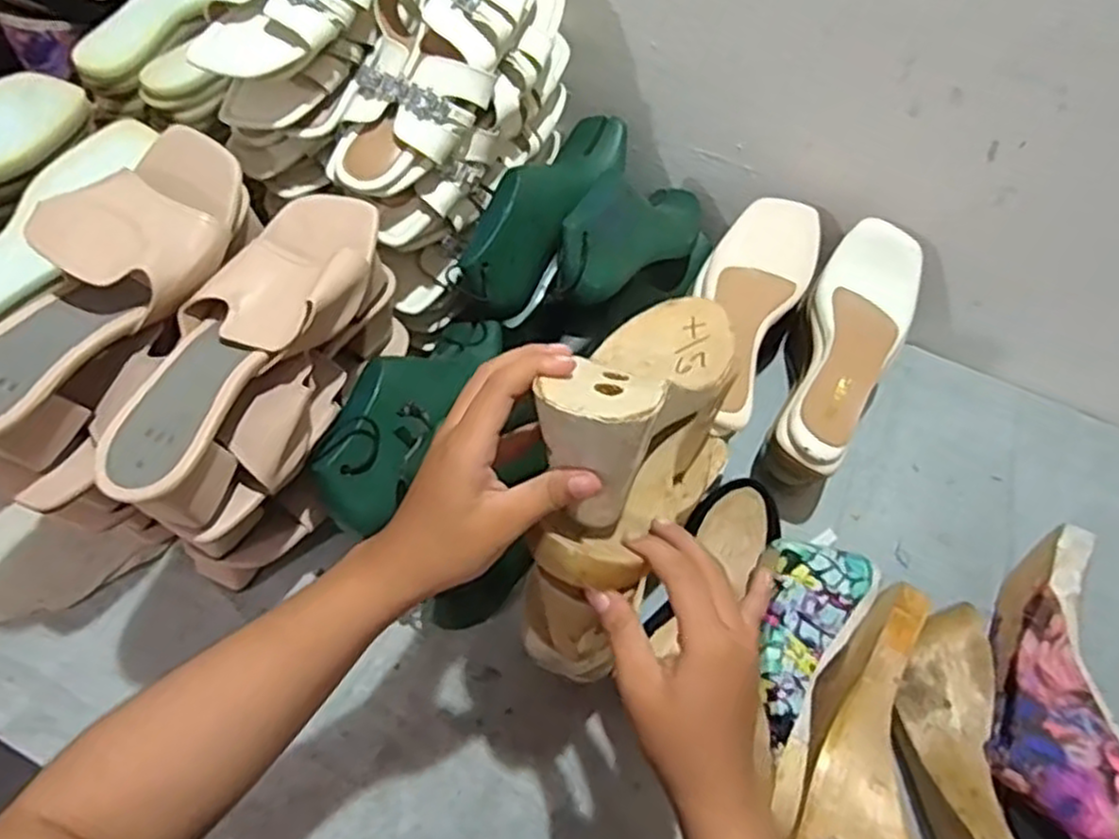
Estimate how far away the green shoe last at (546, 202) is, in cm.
69.3
